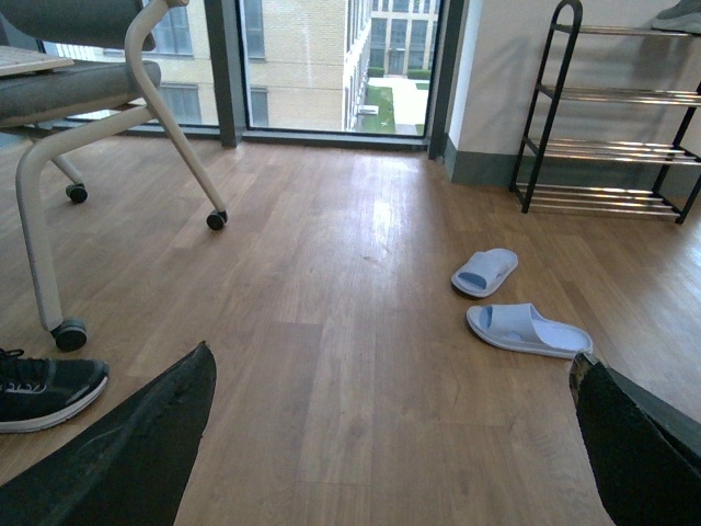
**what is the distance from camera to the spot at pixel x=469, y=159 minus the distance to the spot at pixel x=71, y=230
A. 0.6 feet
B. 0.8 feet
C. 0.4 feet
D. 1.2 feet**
B. 0.8 feet

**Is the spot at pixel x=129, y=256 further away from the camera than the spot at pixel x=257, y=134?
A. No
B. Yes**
A. No

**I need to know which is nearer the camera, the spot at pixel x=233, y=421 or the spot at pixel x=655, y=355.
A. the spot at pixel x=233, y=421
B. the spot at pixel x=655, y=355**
A. the spot at pixel x=233, y=421

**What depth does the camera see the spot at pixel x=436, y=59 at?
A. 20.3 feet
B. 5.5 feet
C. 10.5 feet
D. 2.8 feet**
B. 5.5 feet

